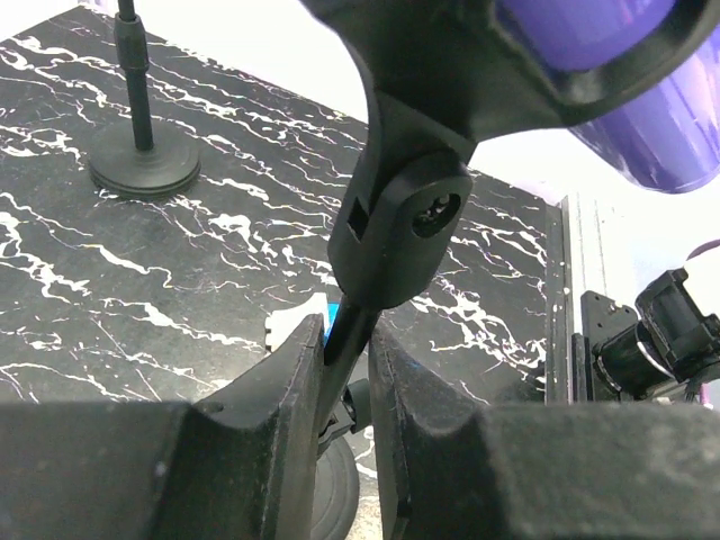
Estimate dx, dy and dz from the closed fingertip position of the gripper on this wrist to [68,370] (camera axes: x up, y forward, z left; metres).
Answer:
(-0.054, 0.174, 0.209)

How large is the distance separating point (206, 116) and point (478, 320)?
15.66 inches

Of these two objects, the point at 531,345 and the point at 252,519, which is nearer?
the point at 252,519

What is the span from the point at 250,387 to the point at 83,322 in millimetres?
326

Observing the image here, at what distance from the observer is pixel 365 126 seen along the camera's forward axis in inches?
24.00

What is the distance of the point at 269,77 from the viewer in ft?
2.021

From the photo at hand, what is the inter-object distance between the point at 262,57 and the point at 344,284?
1.984 ft

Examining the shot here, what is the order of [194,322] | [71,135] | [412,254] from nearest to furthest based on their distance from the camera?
[412,254] → [194,322] → [71,135]

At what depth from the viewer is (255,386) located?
86mm

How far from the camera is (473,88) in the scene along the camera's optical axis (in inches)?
2.74

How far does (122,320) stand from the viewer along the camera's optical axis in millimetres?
357

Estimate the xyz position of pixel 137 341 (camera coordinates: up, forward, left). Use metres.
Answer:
(-0.054, 0.350, 0.171)

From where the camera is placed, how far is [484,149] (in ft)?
1.997

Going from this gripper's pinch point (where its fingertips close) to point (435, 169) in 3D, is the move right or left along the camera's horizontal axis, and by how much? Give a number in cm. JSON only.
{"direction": "right", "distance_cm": 1.8}

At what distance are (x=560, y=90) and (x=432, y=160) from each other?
2.6 centimetres

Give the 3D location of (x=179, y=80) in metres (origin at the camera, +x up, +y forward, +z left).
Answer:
(0.248, 0.561, 0.221)

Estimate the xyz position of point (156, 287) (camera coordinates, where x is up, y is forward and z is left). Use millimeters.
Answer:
(-12, 383, 170)

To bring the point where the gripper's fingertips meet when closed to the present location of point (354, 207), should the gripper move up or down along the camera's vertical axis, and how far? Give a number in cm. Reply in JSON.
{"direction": "up", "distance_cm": 3.3}

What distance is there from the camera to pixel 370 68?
71mm

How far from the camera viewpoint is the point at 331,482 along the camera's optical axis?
0.324m

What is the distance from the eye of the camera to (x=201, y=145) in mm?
501

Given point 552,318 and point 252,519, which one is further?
point 552,318

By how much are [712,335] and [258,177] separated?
444mm

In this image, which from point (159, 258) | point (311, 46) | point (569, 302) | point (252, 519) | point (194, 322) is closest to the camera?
point (252, 519)

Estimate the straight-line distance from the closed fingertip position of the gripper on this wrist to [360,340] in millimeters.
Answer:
26

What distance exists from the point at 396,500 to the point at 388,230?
1.97 inches

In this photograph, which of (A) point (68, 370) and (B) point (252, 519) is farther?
(A) point (68, 370)
